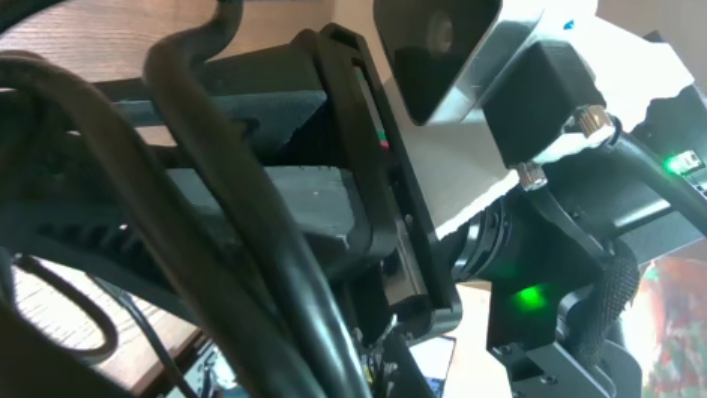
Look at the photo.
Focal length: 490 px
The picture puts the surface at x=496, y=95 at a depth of 4 inches.
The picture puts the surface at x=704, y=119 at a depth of 6 inches.
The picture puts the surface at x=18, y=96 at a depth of 4 inches.
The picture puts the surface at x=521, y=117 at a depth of 4 inches.
